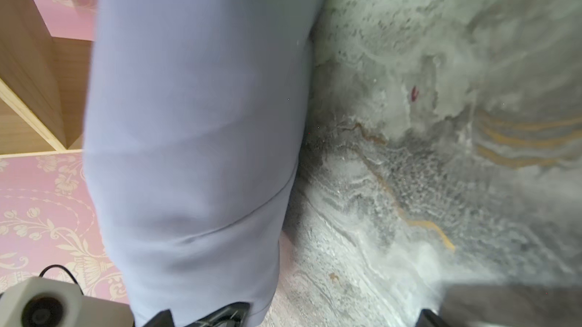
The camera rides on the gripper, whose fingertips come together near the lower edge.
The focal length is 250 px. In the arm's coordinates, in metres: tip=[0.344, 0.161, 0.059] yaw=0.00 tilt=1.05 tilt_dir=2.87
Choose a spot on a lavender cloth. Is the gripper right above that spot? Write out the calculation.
Lavender cloth: at (203, 52)
Where the gripper would land: (383, 282)
Error right in the image ≈ -0.017 m
Error up in the image ≈ 0.090 m
Image right, in the arm's axes = (cos(yaw), sin(yaw)) = (cos(0.00), sin(0.00)) = (1.000, 0.000)
Image up, in the arm's axes = (-sin(yaw), cos(yaw)) = (0.000, 1.000)
Move = error right * image right + error up * image up = -0.017 * (1.000, 0.000) + 0.090 * (0.000, 1.000) = (-0.017, 0.090) m
Target = tip + move = (0.344, 0.161) + (-0.017, 0.090) = (0.327, 0.251) m
Distance to move = sqrt((-0.017)^2 + 0.090^2) = 0.092 m
Lined up (within 0.02 m)? 0.092 >= 0.02, so no
